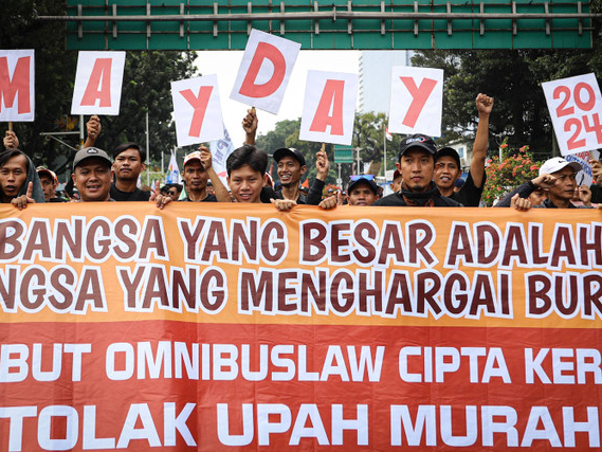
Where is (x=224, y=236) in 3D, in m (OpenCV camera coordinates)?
(-0.48, 0.07, 4.57)

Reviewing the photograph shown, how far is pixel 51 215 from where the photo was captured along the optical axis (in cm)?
454

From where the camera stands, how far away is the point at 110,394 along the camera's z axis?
166 inches

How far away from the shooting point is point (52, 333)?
14.2 feet

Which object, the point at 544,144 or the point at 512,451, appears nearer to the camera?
the point at 512,451

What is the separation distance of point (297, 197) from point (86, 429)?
3.07 m

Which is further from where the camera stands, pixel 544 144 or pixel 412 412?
pixel 544 144

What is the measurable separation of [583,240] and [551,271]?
0.30 m

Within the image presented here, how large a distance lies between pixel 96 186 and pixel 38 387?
4.73ft

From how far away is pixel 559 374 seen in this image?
4362 mm

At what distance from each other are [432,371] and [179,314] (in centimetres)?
155

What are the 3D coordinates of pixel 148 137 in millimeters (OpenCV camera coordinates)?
(-9418, -5493, 45163)

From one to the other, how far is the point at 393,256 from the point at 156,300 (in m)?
1.48

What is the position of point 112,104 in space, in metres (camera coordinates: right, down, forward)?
(-1.71, -1.11, 6.65)

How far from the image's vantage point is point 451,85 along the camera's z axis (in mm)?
34776

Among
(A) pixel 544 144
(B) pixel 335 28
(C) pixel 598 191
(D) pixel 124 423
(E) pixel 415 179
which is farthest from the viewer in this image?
(A) pixel 544 144

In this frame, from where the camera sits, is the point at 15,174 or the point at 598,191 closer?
the point at 15,174

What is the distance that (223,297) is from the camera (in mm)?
4446

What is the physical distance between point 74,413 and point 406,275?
2.12 metres

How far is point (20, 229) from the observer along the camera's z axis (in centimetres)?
452

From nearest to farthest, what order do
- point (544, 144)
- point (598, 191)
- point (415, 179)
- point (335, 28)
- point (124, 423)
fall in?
point (124, 423) → point (415, 179) → point (598, 191) → point (335, 28) → point (544, 144)

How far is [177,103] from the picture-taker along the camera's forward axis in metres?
6.07

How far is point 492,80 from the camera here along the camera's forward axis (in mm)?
32088
